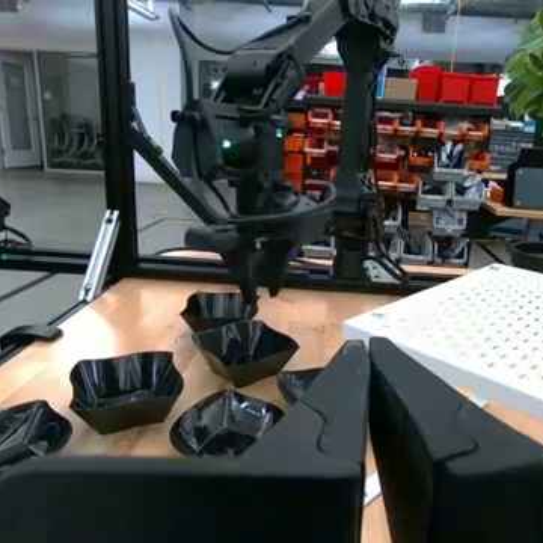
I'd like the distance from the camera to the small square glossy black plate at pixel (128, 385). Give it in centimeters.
Roughly 44.2cm
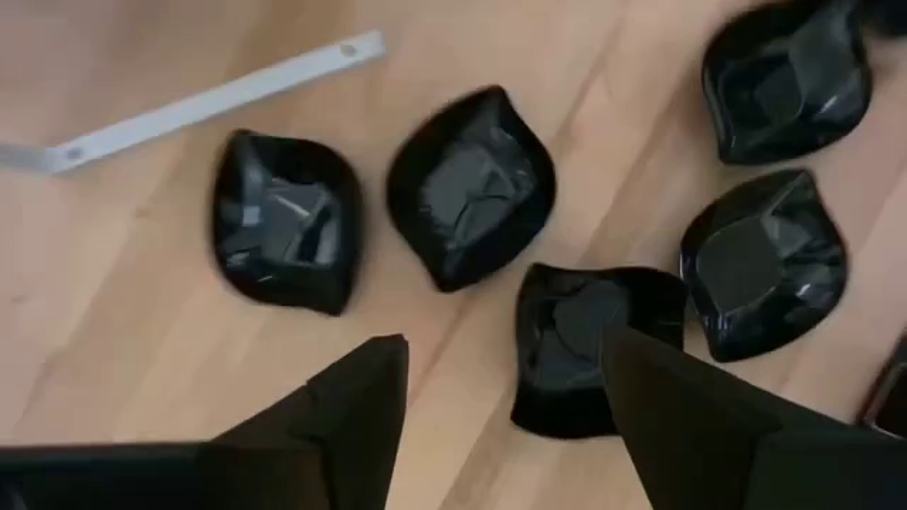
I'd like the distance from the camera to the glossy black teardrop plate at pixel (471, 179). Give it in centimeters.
Roughly 24.4cm
